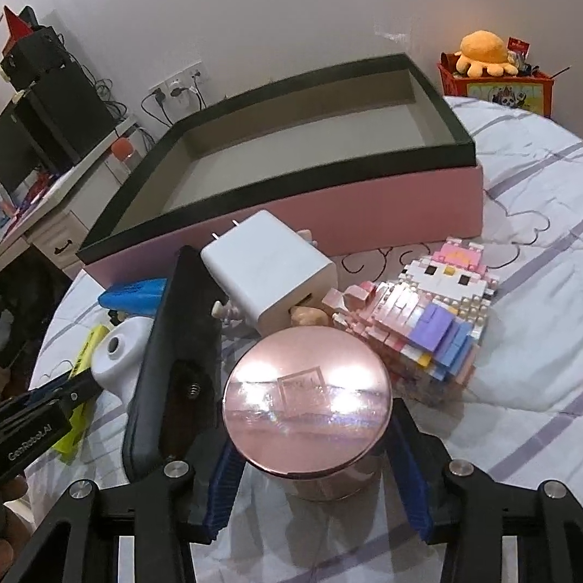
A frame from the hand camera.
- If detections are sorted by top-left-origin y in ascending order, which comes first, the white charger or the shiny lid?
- the white charger
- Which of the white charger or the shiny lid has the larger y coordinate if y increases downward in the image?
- the shiny lid
